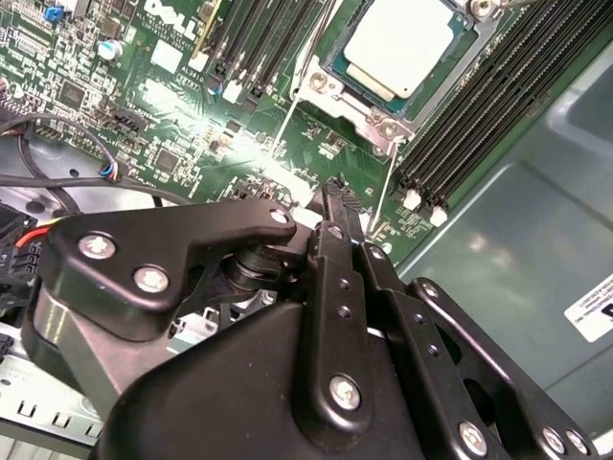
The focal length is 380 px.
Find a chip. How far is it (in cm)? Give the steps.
Position in the image: (71, 96)
Edges: (61, 90), (82, 100)
Size in pixels = √((82 - 61)² + (100 - 90)²) = 23 px
Physical size ≈ 1.2 cm
Distance = focal length × physical size / size in pixels = 380 × 1.2 / 23 = 19.8 cm
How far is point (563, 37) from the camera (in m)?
0.19
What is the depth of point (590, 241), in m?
0.15
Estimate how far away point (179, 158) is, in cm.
22.2
